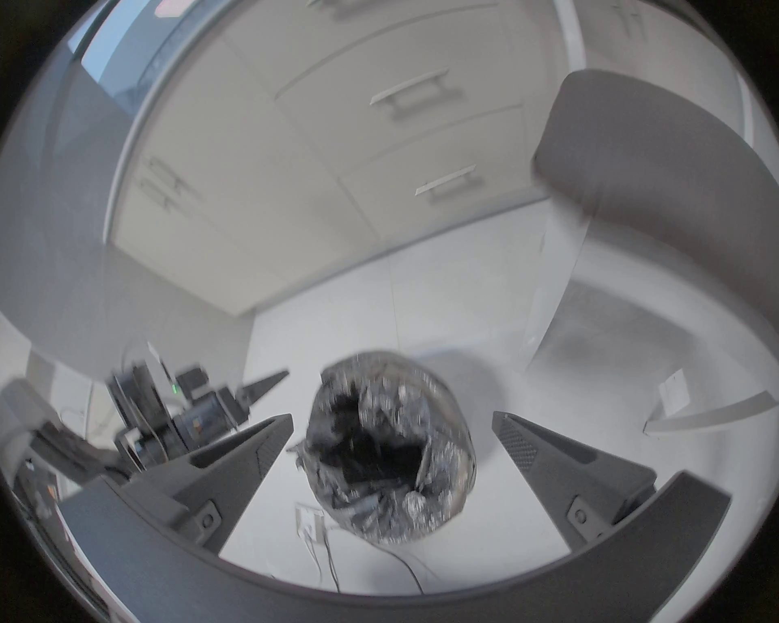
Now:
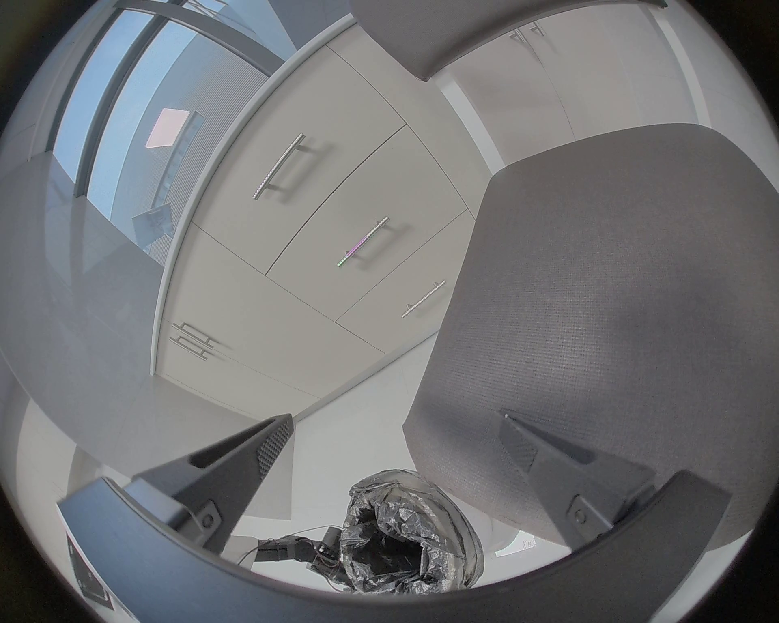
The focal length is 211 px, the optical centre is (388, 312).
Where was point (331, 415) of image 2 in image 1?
[298, 306]
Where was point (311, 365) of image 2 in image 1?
[292, 233]
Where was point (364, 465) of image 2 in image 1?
[330, 359]
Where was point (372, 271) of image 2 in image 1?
[403, 127]
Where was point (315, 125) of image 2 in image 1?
out of view
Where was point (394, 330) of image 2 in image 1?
[399, 210]
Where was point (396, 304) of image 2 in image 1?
[413, 177]
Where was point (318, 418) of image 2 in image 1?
[282, 309]
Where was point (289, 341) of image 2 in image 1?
[275, 195]
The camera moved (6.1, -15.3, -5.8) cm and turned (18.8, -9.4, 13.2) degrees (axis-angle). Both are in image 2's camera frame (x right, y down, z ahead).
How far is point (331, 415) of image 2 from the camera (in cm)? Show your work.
In image 1: (298, 306)
Lens distortion: too large to triangulate
Depth by eye: about 90.0 cm
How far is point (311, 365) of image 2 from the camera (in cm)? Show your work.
In image 1: (292, 233)
Lens distortion: too large to triangulate
Depth by eye: about 68.3 cm
